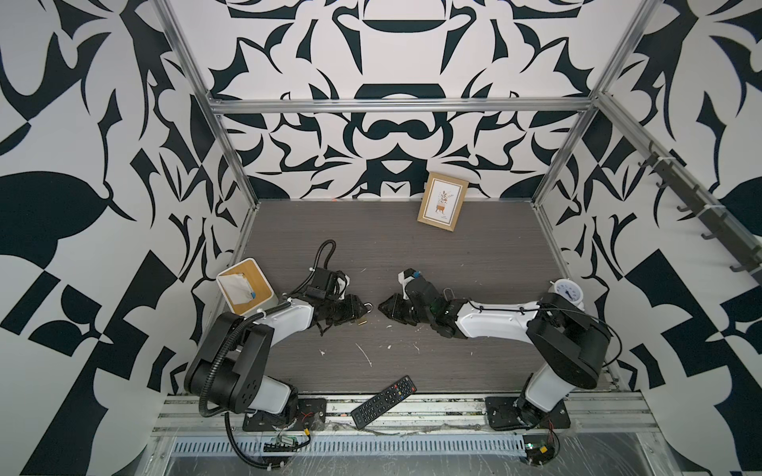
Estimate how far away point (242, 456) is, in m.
0.69
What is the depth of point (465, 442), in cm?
72.1
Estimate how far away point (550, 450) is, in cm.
71.2
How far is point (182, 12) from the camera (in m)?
0.78
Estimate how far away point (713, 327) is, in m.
0.62
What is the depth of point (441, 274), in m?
1.02
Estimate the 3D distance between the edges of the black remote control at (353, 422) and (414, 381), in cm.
18.2
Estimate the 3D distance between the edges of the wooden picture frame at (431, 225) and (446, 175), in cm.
19.5
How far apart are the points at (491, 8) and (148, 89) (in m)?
0.88
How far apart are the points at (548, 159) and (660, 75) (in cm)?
42.9
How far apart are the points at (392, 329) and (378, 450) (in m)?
0.30
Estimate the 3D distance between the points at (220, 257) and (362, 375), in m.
0.63
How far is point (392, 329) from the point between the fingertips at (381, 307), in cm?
8.1
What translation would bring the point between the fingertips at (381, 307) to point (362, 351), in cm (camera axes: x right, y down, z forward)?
-5.2, 12.2, -1.3
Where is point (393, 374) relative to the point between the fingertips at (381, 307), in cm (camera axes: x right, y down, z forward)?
3.3, 17.0, -5.4
